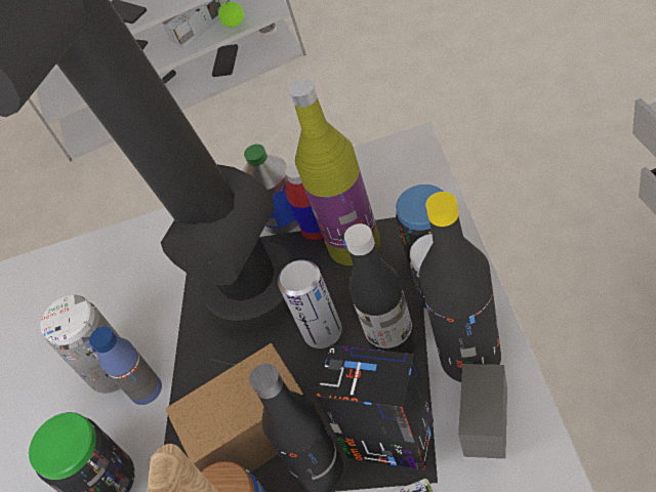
I'd like to know the distance between the jar at pixel <79, 456> and the bottle at pixel <329, 174>. Answer in cm. 43.8
Tell me the distance from the camera to the jar at pixel <79, 456>. Answer in cm. 93.4
Find the depth of the box at pixel <376, 405>. Answer in cm. 84.5
